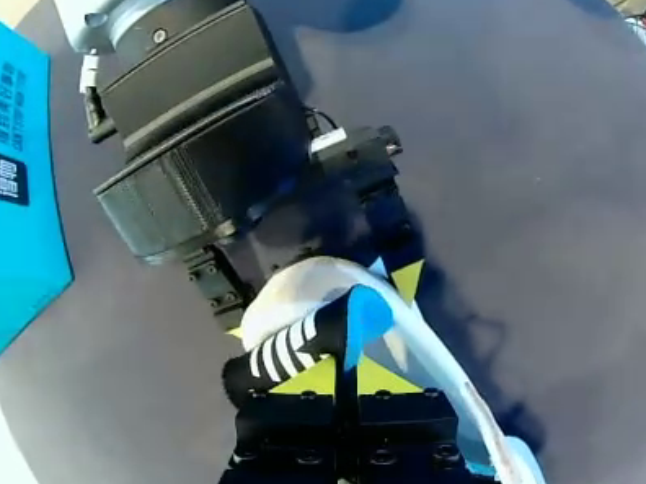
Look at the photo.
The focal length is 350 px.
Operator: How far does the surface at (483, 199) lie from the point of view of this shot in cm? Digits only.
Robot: 22.3
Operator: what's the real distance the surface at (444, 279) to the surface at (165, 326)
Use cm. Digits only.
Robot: 21.8
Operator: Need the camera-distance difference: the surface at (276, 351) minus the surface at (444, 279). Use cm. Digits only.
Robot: -10.3
